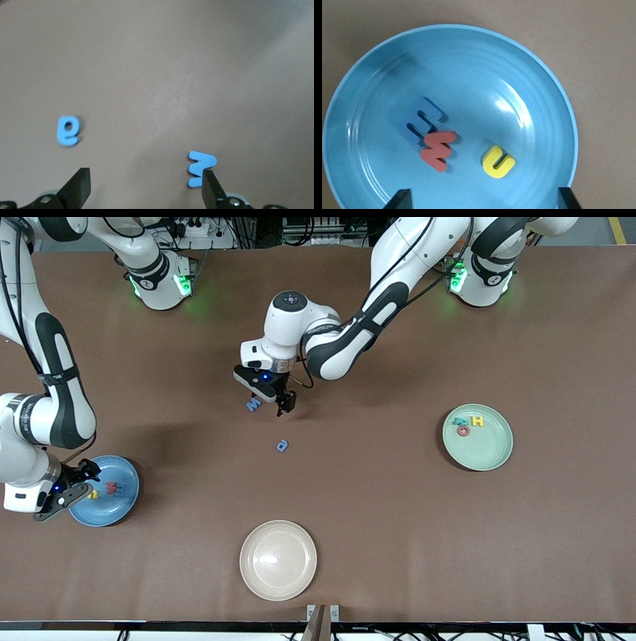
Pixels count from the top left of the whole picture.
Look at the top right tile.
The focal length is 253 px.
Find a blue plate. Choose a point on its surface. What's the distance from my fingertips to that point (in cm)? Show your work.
Where the fingertips would meet: at (485, 191), depth ≈ 16.4 cm
Blue plate: at (552, 92), depth ≈ 20.0 cm
Forward = object depth - fingertip depth = 20.0 - 16.4 = 3.6 cm
Right of the fingertips ≈ 5.1 cm
Down from the fingertips ≈ -6.6 cm
Total distance = sqrt(forward^2 + right^2 + down^2) = sqrt(3.6^2 + 5.1^2 + (-6.6)^2) = 9.1 cm
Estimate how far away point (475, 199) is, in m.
0.220
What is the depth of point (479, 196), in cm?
22.0
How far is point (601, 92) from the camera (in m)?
0.222
